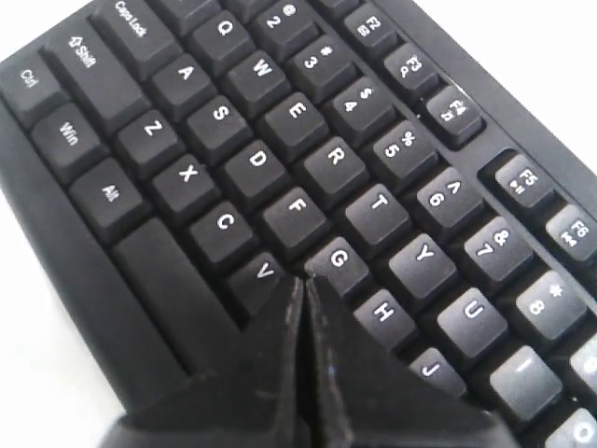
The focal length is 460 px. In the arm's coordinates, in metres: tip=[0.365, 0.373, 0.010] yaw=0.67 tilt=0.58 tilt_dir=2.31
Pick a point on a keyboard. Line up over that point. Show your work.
Keyboard: at (201, 149)
Going straight down, the gripper lands at: (303, 334)
Gap right in the picture ≈ -0.032 m
Gap up in the picture ≈ 0.053 m
Picture right, in the arm's axes = (cos(yaw), sin(yaw)) = (cos(0.67), sin(0.67)) = (0.784, 0.621)
Picture up, in the arm's axes = (-sin(yaw), cos(yaw)) = (-0.621, 0.784)
Move = gap right · picture right + gap up · picture up = -0.032 · (0.784, 0.621) + 0.053 · (-0.621, 0.784) = (-0.058, 0.022) m
New position = tip + move = (0.365, 0.373) + (-0.058, 0.022) = (0.307, 0.395) m
Distance to move = √((-0.058)² + 0.022²) = 0.062 m
Already lined up (within 0.02 m)? 0.062 ≥ 0.02, so no
